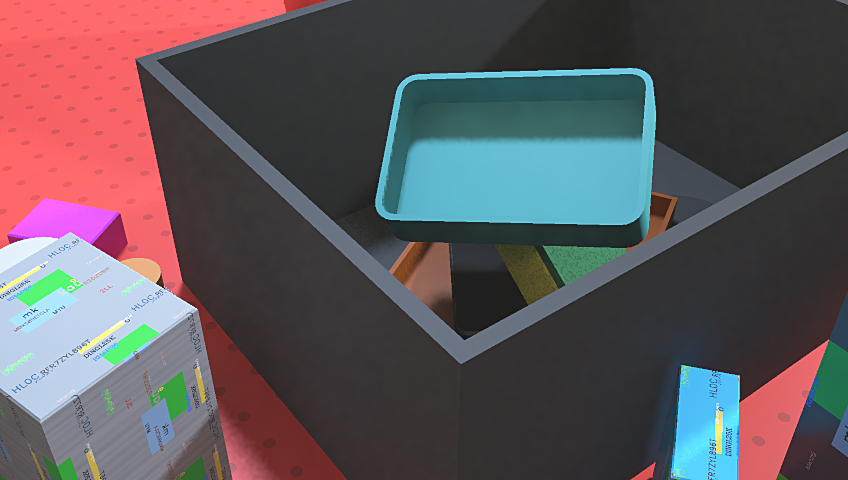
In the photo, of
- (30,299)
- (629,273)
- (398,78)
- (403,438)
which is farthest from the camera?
(398,78)

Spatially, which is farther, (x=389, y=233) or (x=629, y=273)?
(x=389, y=233)

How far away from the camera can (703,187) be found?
2.394 feet

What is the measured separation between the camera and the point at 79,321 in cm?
34.3

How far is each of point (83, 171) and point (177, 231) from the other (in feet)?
0.61

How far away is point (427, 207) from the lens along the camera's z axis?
54.5 cm

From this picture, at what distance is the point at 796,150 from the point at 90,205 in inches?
20.53

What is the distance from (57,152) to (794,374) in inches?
22.93

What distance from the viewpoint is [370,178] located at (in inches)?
27.42

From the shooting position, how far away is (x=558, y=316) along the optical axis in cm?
38.1

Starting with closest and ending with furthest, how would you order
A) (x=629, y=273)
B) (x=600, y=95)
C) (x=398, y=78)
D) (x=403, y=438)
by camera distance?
1. (x=629, y=273)
2. (x=403, y=438)
3. (x=600, y=95)
4. (x=398, y=78)

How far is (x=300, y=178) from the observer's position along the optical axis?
0.65 m

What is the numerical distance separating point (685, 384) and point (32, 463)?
29.1 cm

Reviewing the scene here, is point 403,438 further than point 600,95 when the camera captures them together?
No

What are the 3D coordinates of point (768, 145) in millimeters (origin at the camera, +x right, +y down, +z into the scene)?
(252, -69, 691)

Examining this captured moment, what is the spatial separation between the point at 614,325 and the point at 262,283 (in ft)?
0.64

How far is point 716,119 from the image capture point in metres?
0.72

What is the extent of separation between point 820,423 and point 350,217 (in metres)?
0.36

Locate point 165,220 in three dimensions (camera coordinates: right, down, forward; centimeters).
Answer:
(-19.2, -1.4, 70.2)

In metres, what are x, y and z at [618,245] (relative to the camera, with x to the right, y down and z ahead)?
(0.104, 0.003, 0.503)

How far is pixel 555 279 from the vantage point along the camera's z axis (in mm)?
532

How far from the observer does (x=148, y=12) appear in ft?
3.20
